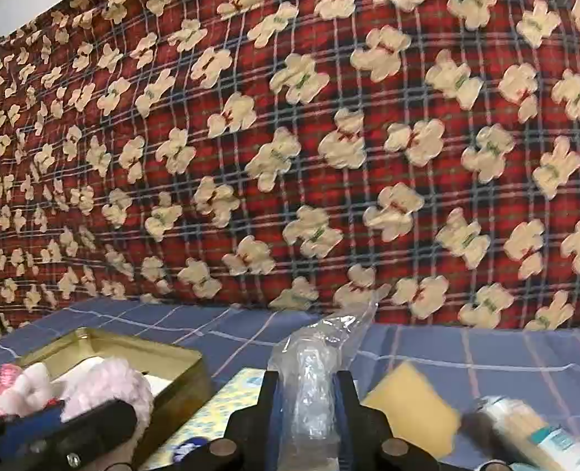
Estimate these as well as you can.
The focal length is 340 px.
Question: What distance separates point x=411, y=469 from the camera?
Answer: approx. 6.0cm

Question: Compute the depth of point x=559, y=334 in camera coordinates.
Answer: approx. 34.1cm

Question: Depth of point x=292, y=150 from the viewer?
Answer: approx. 43.1cm

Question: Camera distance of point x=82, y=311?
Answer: approx. 55.5cm

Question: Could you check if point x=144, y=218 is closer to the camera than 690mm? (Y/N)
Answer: Y

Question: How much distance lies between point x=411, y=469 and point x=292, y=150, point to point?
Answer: approx. 40.6cm

